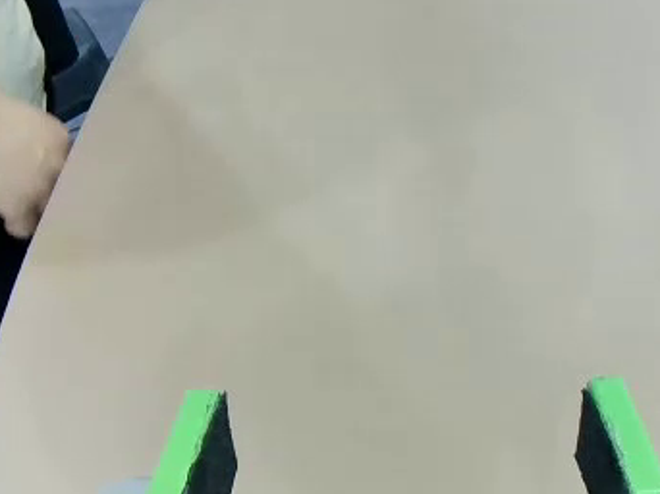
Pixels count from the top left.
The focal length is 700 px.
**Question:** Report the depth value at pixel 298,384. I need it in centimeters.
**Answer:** 37.2 cm from the camera.

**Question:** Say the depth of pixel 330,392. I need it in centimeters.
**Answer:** Somewhere near 36.7 cm.

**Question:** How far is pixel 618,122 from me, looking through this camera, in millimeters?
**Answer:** Its depth is about 460 mm.

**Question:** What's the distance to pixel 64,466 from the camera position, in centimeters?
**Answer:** Roughly 35.6 cm.

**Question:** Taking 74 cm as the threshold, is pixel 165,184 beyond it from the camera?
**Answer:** No

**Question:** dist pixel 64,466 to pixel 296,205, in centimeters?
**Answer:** roughly 21.3 cm

